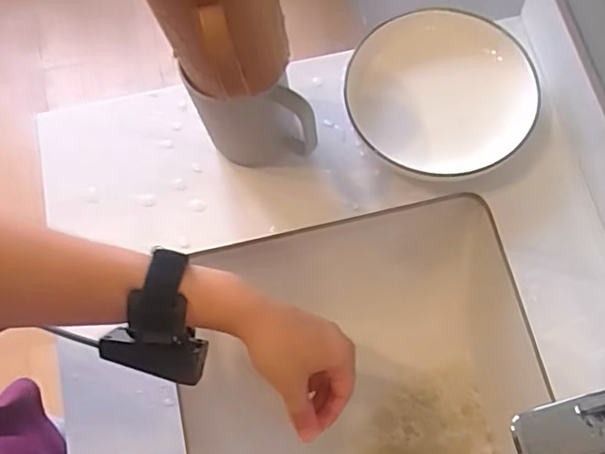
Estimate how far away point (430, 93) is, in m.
0.49
